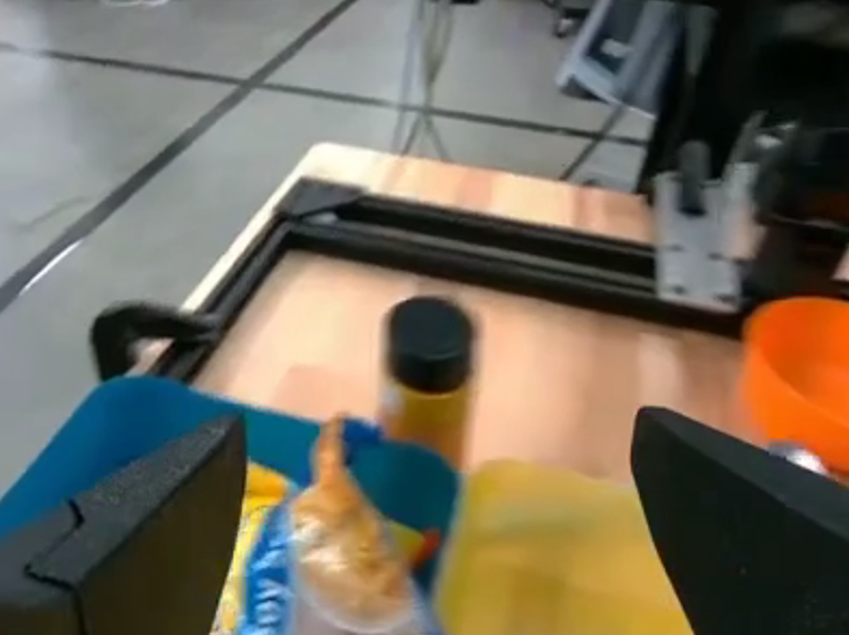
If the yellow bin located at (560, 614) must end up exactly halfway across the photo, which way does it travel, left or right?
left
Suppose the lens faces north horizontally: is the yellow bin located at (560, 614) more to the west or east of the image centre?
east
